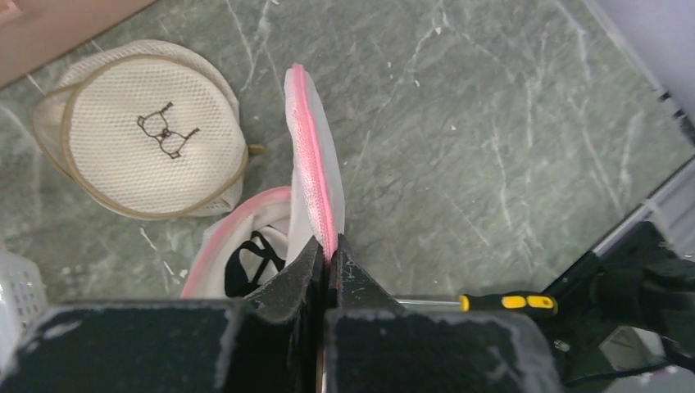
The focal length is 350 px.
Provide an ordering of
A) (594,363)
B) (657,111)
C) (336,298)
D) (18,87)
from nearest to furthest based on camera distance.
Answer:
1. (336,298)
2. (18,87)
3. (594,363)
4. (657,111)

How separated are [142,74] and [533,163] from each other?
1.430ft

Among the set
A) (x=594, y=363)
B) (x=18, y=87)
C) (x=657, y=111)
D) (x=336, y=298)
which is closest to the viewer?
(x=336, y=298)

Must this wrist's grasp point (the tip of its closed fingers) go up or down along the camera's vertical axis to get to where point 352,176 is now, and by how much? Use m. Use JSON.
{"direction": "up", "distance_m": 0.042}

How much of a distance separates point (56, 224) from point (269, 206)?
0.22m

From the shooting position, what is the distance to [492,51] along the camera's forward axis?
430mm

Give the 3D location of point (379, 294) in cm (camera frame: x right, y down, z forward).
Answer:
(0.8, 2.3, 8.4)

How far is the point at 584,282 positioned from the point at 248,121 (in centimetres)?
41.8

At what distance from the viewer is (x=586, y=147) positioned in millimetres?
432

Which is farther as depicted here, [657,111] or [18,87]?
[657,111]

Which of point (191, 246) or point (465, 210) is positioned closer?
point (191, 246)

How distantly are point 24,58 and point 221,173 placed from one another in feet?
0.70

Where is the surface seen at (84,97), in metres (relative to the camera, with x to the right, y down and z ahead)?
(-0.242, -0.094, 0.324)

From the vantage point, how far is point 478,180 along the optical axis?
16.05 inches

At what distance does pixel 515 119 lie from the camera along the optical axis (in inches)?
16.68

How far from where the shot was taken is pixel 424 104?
0.41 metres

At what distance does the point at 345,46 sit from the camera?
1.331ft

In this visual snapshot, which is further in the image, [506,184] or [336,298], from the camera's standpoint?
[506,184]

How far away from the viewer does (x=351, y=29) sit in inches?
16.11

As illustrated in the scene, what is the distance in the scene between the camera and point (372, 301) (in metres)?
0.08

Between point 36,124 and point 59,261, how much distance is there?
13.1 centimetres

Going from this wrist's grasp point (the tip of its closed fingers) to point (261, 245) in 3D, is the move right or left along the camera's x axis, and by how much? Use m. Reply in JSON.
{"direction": "left", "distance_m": 0.072}

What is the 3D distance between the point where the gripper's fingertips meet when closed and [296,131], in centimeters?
4.8

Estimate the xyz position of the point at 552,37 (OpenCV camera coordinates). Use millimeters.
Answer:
(262, -205, 445)

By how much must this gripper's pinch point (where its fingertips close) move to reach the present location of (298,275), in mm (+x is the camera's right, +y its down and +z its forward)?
(-7, 3, -54)

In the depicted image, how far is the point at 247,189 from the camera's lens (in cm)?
37.2

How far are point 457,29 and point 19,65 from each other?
463 millimetres
